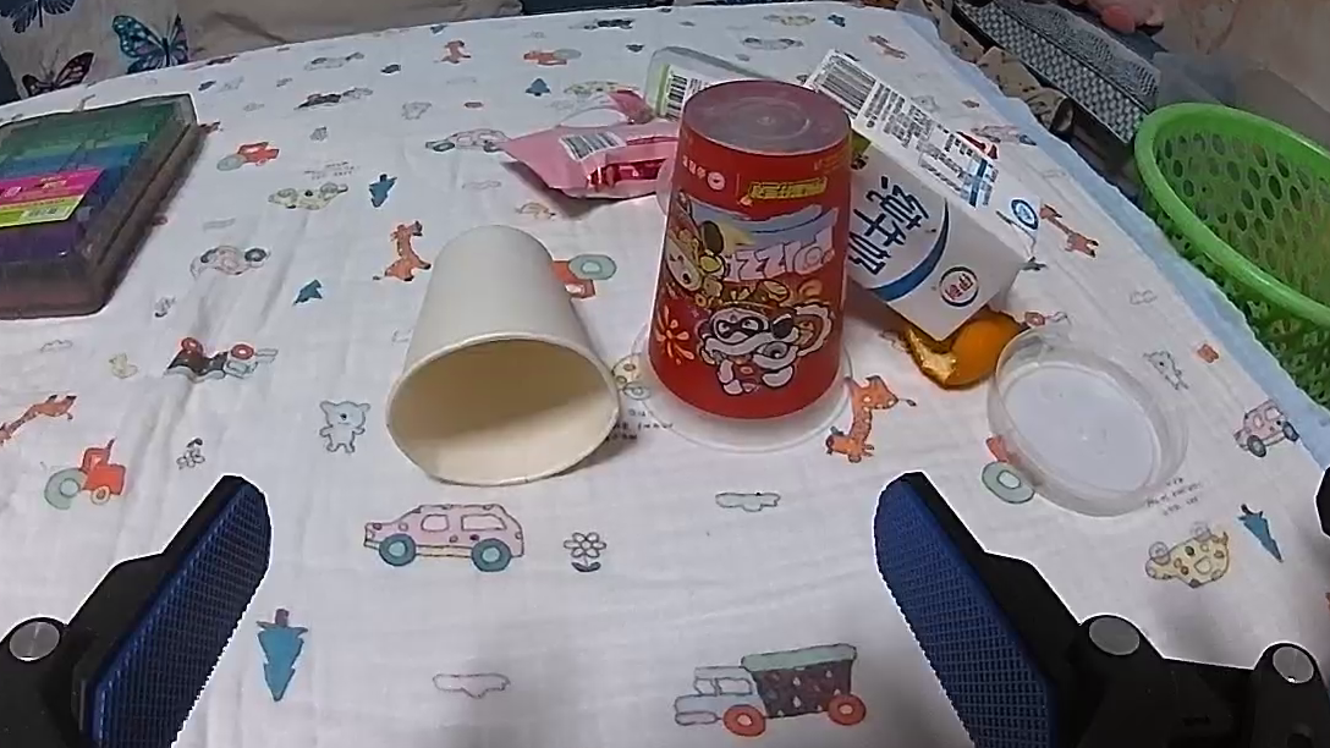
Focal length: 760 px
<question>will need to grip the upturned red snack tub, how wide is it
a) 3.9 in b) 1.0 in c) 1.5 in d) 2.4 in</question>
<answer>d</answer>
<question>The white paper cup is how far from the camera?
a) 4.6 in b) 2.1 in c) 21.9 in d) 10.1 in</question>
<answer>d</answer>
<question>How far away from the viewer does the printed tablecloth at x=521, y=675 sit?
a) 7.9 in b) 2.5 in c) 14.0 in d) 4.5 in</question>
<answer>a</answer>
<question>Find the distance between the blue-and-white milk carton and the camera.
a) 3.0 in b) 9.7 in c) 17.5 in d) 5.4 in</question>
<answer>b</answer>
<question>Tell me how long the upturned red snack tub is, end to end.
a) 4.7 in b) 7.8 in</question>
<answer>a</answer>
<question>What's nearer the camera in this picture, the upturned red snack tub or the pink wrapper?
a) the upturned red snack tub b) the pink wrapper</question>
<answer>a</answer>
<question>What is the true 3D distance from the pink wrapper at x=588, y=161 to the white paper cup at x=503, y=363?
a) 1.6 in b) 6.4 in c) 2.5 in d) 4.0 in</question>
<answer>b</answer>
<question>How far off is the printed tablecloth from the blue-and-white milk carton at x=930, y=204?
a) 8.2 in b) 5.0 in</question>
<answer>a</answer>
